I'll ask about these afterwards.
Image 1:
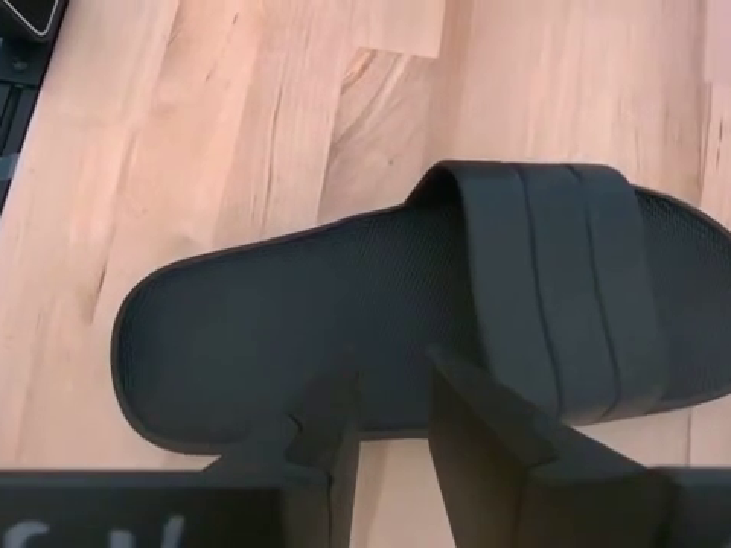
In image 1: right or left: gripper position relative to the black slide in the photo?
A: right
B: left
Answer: B
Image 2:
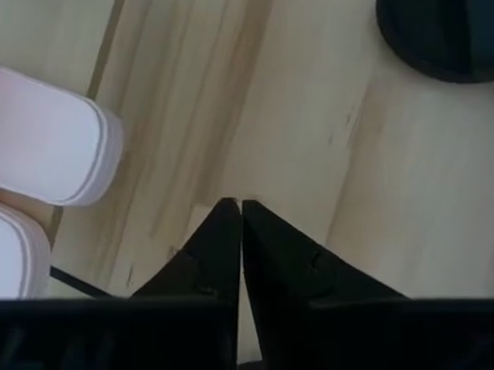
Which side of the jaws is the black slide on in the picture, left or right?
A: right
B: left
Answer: A
